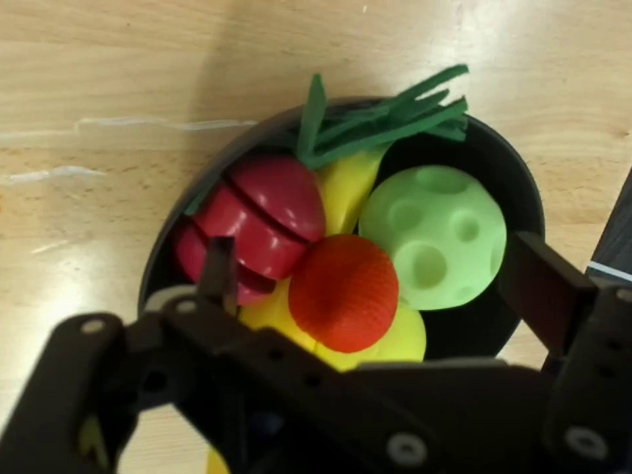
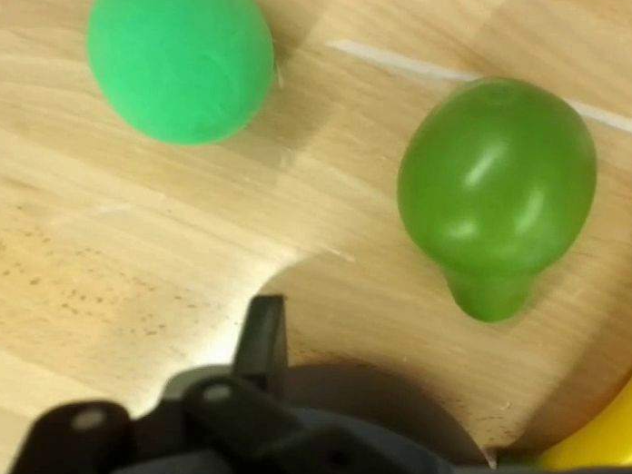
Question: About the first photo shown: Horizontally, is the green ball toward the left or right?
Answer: right

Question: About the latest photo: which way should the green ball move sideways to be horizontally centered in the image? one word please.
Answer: right

